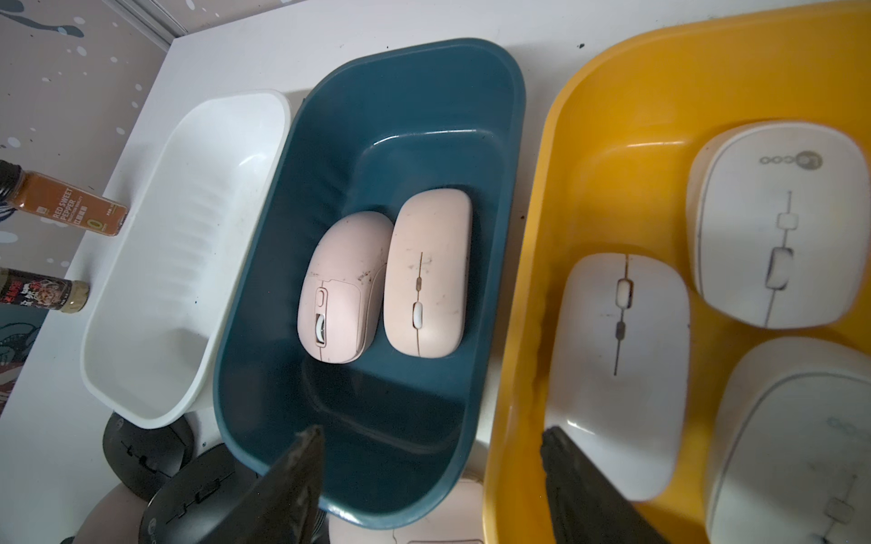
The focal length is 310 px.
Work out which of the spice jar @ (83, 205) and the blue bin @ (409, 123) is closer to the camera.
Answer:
the blue bin
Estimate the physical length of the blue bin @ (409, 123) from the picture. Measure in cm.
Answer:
~24.7 centimetres
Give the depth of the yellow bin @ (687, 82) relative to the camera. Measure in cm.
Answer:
~15.2 centimetres
